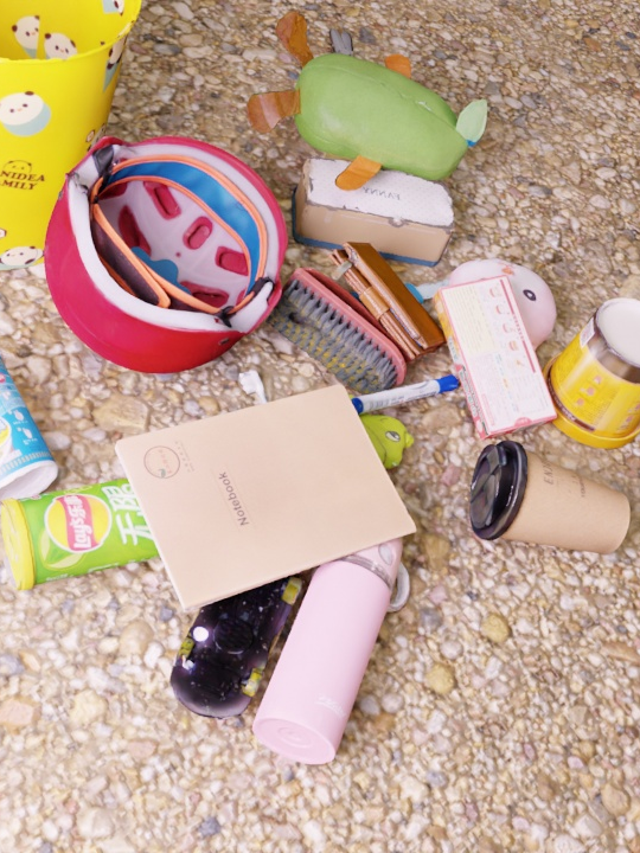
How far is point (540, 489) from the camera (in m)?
0.937
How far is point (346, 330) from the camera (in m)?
1.011
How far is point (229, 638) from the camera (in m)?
0.824
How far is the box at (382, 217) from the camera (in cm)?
117.1
